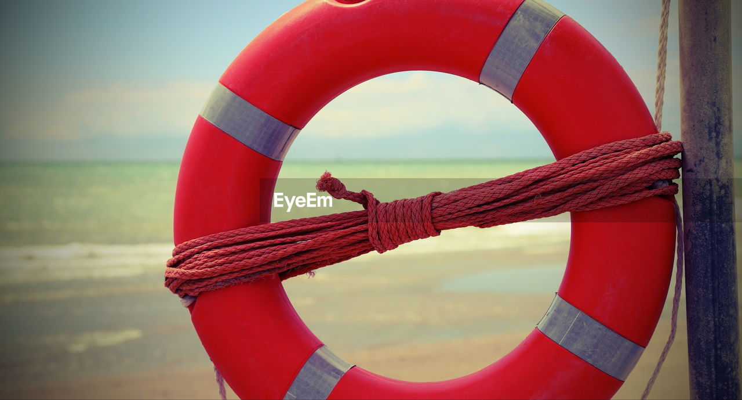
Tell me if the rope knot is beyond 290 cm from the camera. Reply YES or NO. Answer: NO.
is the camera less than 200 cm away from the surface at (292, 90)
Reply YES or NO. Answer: YES.
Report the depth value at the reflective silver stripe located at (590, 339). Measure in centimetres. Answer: 119 cm.
